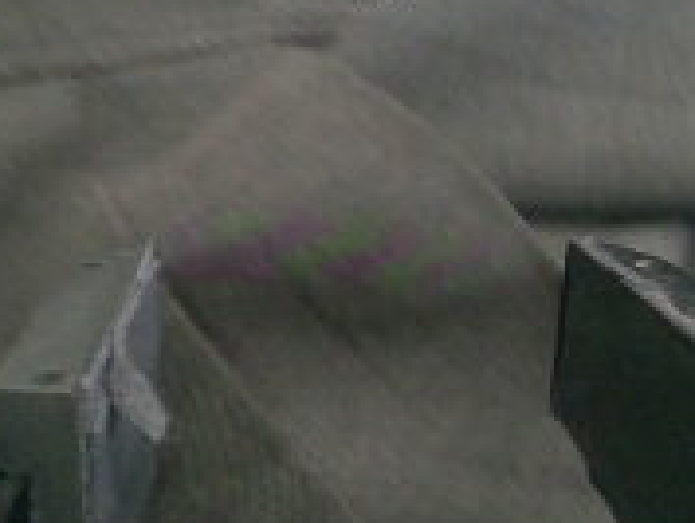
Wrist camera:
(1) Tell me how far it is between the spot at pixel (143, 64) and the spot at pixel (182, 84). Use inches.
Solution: 0.5in
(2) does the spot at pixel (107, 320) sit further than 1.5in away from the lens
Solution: Yes
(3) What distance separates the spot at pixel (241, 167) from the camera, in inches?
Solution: 8.7in
